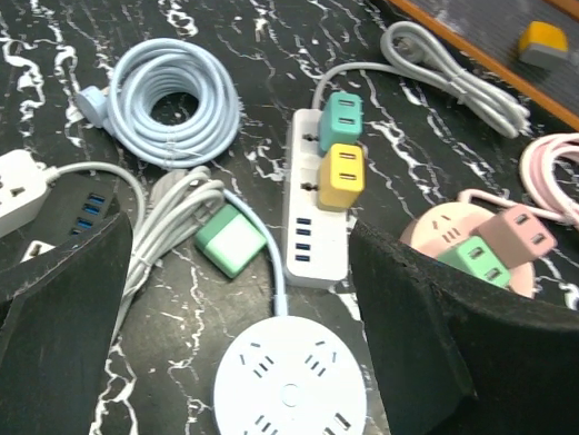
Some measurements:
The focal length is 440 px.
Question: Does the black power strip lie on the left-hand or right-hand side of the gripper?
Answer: Left

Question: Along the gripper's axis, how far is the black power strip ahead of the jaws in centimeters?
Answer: 12.2 centimetres

